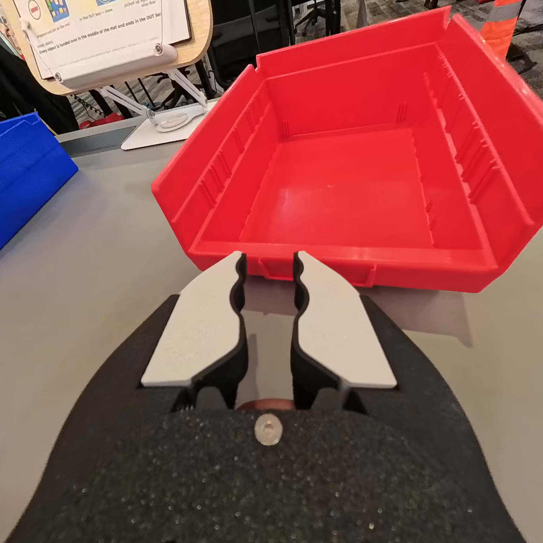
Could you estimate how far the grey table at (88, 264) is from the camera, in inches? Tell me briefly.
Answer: The grey table at (88, 264) sits 11.4 in from the camera.
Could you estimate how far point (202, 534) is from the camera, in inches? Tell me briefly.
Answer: Point (202, 534) sits 1.4 in from the camera.
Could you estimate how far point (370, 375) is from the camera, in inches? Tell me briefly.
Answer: Point (370, 375) sits 2.5 in from the camera.
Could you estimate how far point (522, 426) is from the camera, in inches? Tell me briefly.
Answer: Point (522, 426) sits 4.8 in from the camera.
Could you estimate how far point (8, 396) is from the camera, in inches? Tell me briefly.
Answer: Point (8, 396) sits 8.0 in from the camera.
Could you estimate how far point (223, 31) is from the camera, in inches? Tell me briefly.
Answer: Point (223, 31) sits 51.5 in from the camera.
